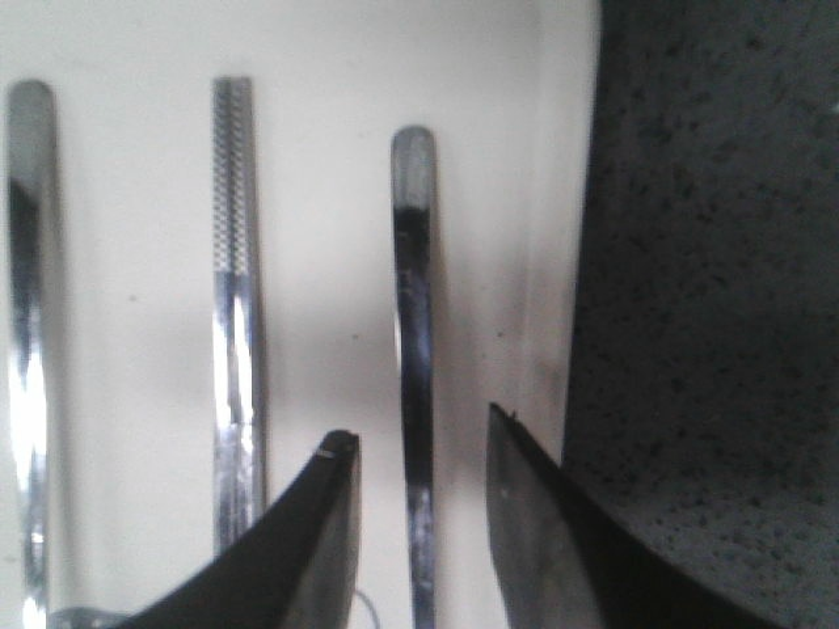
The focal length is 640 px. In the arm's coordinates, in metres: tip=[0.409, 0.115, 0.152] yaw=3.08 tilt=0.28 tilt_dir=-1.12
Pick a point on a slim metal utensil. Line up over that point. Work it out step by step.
Slim metal utensil: at (237, 326)
Where the gripper would land: (450, 419)
Gap right in the picture ≈ -0.049 m
Gap up in the picture ≈ 0.023 m
Picture right, in the arm's axes = (cos(yaw), sin(yaw)) = (cos(3.08), sin(3.08)) = (-0.998, 0.062)
Picture up, in the arm's axes = (-sin(yaw), cos(yaw)) = (-0.062, -0.998)
Move = gap right · picture right + gap up · picture up = -0.049 · (-0.998, 0.062) + 0.023 · (-0.062, -0.998) = (0.047, -0.026) m
Target = tip + move = (0.409, 0.115) + (0.047, -0.026) = (0.456, 0.089) m
Distance to move = √(0.047² + (-0.026)²) = 0.054 m
Lined up to begin with (within 0.02 m)? 0.054 ≥ 0.02, so no
